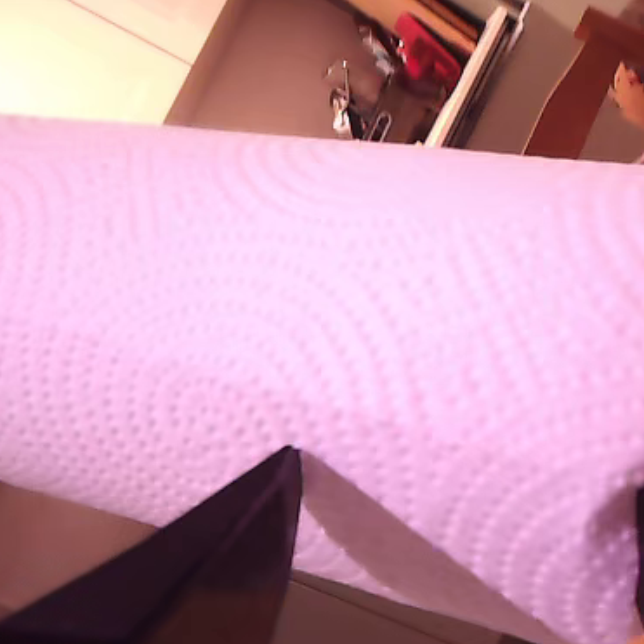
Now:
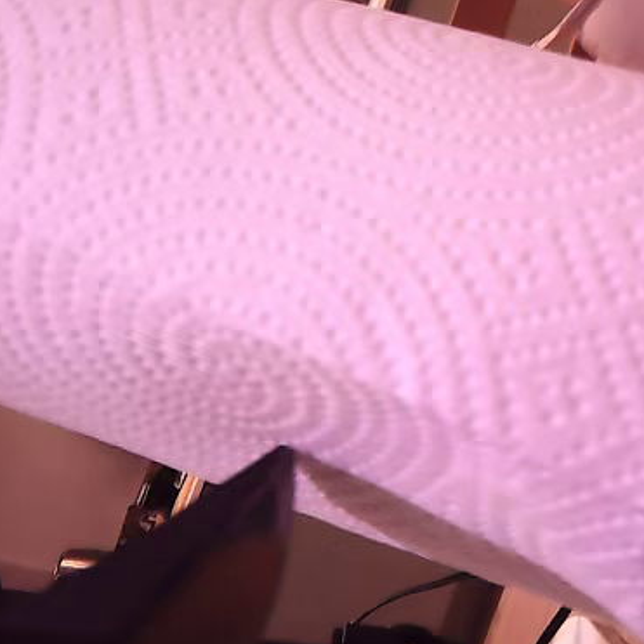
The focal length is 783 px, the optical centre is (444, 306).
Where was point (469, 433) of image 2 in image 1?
moved
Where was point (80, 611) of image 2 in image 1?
on the gripper
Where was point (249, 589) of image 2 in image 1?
on the gripper
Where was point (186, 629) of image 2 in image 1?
on the gripper
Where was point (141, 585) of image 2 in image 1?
on the gripper
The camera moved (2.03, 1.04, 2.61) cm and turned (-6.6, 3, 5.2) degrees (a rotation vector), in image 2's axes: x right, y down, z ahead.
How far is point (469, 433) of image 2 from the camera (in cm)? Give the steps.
In image 1: it moved, so can't triangulate
Depth by eye: about 10.8 cm
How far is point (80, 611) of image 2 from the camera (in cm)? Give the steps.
In image 1: it moves with the camera, so can't triangulate
Depth by eye: about 8.1 cm
